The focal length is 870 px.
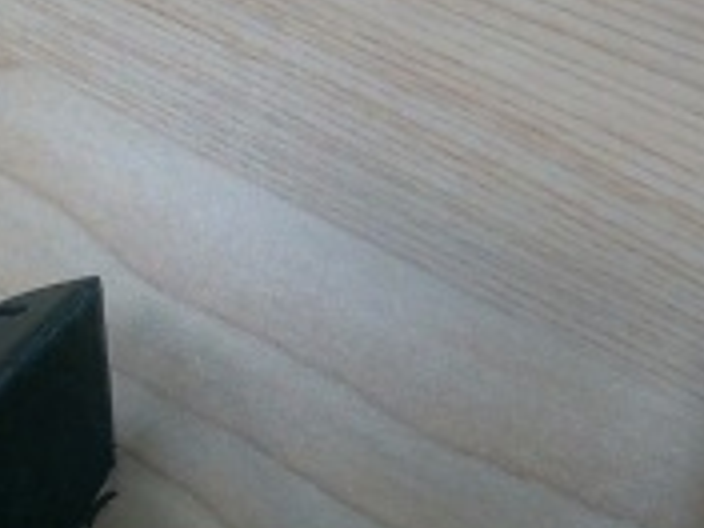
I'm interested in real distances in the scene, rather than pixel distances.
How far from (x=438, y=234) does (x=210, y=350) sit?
3.3 centimetres

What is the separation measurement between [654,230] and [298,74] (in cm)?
5.6

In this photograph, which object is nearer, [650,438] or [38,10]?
[650,438]

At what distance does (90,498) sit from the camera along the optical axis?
94 mm

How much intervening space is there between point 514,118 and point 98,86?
0.06m

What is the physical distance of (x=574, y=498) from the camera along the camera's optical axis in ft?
0.32

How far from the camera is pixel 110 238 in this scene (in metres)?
0.12

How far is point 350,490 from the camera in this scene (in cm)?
10.0

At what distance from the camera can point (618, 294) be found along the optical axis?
4.37 inches

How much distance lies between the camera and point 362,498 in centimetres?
10.0

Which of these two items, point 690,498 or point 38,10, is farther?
point 38,10

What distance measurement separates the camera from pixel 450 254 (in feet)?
0.38

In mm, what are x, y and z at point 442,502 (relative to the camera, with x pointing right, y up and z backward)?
(10, -27, -99)

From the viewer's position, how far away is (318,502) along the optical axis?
0.10 meters

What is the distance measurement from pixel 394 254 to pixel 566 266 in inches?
0.89

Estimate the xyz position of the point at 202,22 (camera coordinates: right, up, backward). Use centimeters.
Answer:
(-2.3, 3.7, -13.5)

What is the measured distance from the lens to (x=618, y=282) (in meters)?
0.11

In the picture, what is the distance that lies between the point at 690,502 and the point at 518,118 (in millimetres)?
57

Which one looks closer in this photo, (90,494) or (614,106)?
(90,494)

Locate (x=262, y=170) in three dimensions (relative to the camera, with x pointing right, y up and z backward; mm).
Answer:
(-12, 13, -122)

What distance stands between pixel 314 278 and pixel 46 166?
42mm
